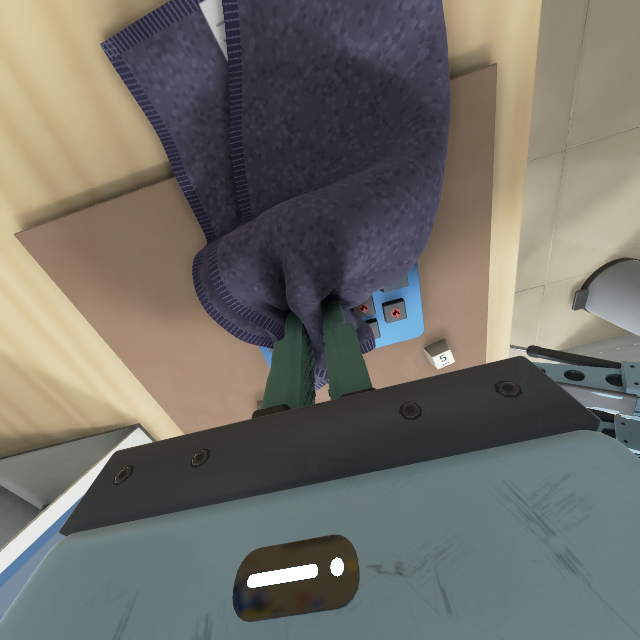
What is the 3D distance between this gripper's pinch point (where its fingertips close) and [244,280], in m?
0.051

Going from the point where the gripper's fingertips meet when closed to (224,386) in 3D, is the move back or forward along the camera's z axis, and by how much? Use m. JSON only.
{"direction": "forward", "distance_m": 0.065}

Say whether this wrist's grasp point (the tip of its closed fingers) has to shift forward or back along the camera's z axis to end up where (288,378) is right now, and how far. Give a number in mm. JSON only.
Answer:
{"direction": "back", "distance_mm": 56}

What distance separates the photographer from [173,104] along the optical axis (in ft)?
0.426

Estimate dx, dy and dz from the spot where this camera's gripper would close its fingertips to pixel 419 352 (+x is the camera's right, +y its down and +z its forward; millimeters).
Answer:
(82, 27, 56)

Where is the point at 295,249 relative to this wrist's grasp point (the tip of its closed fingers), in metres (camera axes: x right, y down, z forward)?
(-0.008, -0.029, -0.046)

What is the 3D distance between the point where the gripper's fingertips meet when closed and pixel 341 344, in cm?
4.9

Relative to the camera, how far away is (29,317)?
18.8 cm

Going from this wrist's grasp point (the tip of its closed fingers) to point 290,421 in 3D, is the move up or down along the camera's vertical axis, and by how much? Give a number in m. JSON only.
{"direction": "down", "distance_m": 0.025}

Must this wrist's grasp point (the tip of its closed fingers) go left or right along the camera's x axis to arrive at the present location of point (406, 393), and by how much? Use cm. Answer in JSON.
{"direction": "right", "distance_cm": 2.2}

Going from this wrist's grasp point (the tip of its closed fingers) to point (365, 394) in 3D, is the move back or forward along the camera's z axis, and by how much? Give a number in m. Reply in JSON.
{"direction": "back", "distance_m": 0.089}

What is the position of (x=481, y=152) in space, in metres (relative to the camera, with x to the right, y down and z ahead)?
(0.089, -0.093, 0.143)

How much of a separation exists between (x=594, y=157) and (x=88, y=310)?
1.381 m

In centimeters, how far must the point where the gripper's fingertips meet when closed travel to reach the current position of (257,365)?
8.2

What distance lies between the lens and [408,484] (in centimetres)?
4.4

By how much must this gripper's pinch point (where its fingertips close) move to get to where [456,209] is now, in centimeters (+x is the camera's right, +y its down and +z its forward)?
(8.5, -6.7, 0.4)

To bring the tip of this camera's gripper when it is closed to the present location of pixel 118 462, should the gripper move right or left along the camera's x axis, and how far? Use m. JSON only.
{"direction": "left", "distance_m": 0.051}

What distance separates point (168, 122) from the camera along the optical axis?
132mm

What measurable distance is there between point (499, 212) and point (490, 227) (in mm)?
14

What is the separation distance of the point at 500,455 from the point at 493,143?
0.167 metres
